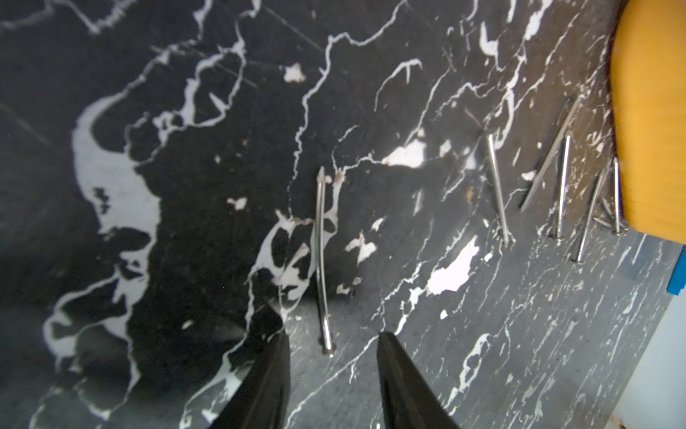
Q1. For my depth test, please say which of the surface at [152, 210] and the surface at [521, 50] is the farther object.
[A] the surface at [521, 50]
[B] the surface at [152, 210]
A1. A

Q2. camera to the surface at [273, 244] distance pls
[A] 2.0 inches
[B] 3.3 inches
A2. B

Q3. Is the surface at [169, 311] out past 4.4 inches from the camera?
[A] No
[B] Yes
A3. A

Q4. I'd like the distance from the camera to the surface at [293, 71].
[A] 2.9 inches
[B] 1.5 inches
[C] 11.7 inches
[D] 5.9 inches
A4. A

